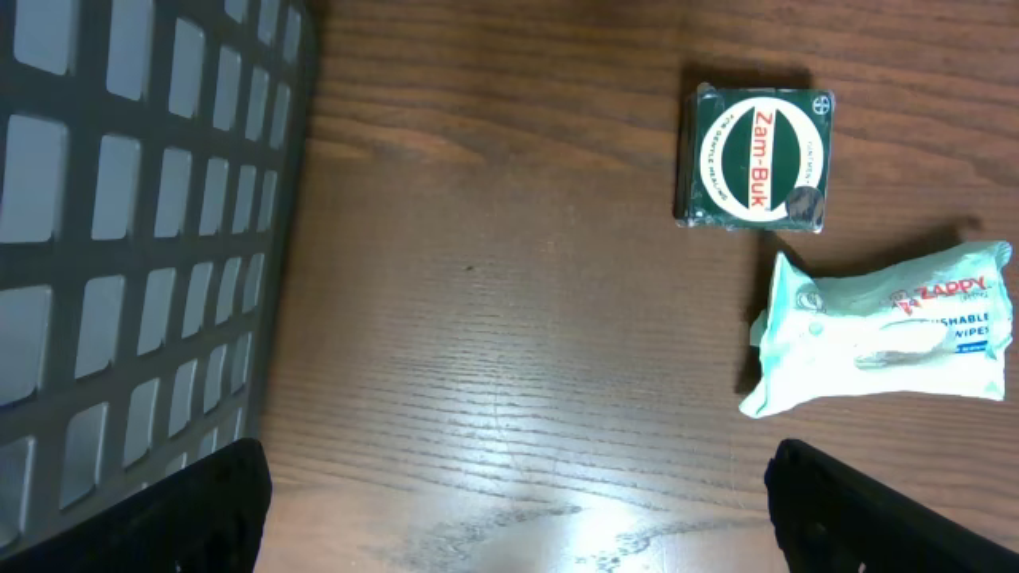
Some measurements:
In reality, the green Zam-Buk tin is 6 cm wide.
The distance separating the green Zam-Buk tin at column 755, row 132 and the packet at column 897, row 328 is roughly 11 cm.
